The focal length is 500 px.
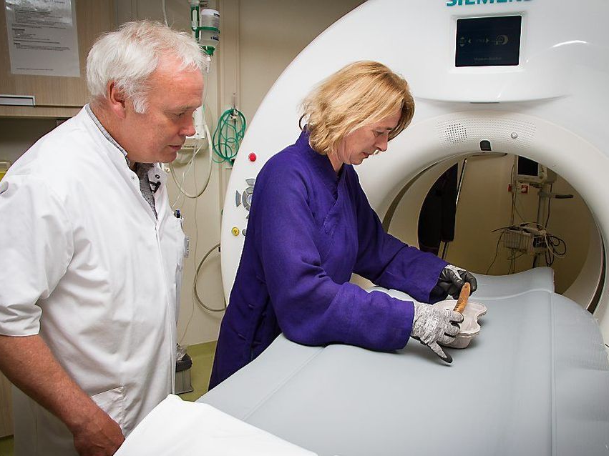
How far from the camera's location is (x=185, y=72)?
983mm

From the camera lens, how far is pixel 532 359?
3.08 ft

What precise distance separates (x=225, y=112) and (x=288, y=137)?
1012mm

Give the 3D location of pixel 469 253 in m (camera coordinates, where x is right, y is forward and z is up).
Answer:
(1.04, 3.11, -0.16)

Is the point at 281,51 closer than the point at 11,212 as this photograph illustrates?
No

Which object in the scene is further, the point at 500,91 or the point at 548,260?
the point at 548,260

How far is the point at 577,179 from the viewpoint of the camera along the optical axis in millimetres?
1270

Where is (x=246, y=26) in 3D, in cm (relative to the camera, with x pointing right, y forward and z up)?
(-29, 250, 102)

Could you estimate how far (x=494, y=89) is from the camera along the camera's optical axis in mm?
1283

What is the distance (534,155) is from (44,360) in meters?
1.24

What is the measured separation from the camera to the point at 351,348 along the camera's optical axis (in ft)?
3.30

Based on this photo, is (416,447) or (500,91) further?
(500,91)

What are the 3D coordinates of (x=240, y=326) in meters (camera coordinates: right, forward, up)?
(-0.16, 1.27, -0.25)

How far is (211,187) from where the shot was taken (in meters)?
2.59

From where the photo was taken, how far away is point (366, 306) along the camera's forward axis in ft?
3.29

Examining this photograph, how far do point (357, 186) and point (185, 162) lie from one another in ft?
4.30

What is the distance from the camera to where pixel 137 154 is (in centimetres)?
105

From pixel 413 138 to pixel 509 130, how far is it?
10.1 inches

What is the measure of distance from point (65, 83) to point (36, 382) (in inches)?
58.0

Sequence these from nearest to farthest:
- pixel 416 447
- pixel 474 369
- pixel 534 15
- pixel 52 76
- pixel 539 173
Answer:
pixel 416 447 < pixel 474 369 < pixel 534 15 < pixel 52 76 < pixel 539 173

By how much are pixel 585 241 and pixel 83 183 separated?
2642 mm

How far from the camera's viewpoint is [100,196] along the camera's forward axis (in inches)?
38.1

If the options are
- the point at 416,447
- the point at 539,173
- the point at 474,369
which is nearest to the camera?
the point at 416,447
